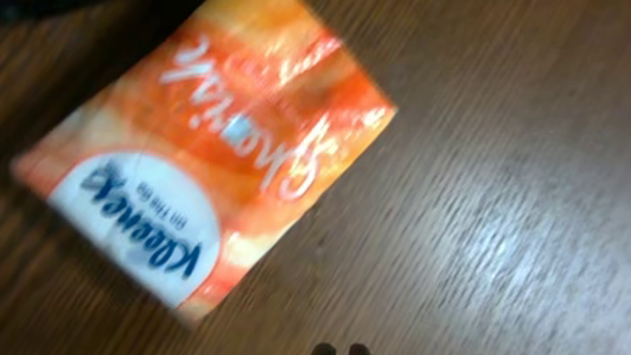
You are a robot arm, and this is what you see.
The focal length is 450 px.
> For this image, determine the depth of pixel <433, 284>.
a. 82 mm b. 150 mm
b.
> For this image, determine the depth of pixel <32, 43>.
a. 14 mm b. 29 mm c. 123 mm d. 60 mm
c.
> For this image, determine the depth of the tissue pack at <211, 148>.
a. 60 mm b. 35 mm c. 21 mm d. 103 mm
d.
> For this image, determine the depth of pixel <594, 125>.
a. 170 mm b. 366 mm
a.
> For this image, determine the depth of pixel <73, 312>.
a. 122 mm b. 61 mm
a.
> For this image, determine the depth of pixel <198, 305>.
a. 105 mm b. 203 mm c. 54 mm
a.
